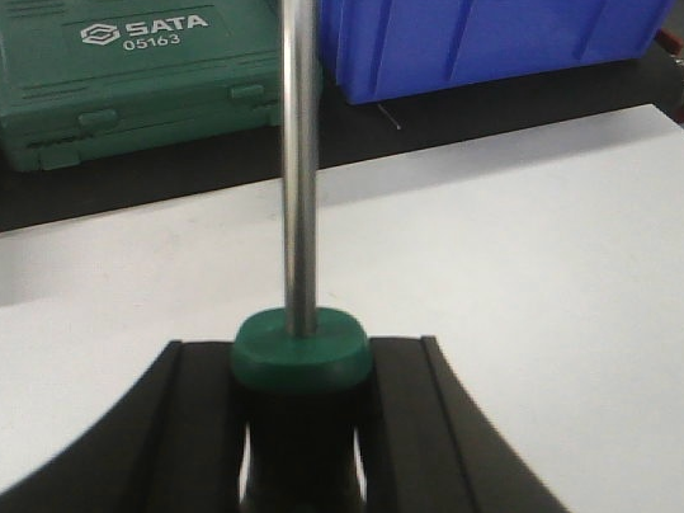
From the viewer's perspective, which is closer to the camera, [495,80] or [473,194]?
[473,194]

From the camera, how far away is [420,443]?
0.08m

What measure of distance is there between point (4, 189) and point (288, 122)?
0.62 meters

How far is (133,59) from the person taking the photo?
2.143 feet

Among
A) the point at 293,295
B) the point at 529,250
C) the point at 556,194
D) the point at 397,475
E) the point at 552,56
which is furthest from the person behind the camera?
the point at 552,56

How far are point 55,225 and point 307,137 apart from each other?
605 millimetres

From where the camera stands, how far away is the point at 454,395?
0.10 meters

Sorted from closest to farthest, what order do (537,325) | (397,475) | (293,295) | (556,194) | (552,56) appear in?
1. (397,475)
2. (293,295)
3. (537,325)
4. (556,194)
5. (552,56)

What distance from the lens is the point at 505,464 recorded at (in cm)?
8.0

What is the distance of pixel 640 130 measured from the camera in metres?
0.84

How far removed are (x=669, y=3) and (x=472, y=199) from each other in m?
0.37

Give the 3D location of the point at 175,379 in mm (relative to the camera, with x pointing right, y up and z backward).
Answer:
(-26, -19, -99)

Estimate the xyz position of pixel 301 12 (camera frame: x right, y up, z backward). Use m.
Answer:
(-0.007, 0.040, -0.102)

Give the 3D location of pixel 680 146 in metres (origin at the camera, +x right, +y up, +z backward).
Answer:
(0.427, 0.140, -0.821)

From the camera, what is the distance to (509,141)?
2.615 feet

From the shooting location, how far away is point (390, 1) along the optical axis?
0.65 meters

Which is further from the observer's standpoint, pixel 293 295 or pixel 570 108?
pixel 570 108

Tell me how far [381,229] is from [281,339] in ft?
1.86

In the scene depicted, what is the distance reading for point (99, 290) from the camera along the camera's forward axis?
0.59 m

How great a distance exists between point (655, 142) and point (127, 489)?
87.7 centimetres

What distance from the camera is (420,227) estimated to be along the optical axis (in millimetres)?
683

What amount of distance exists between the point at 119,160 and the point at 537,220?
18.12 inches
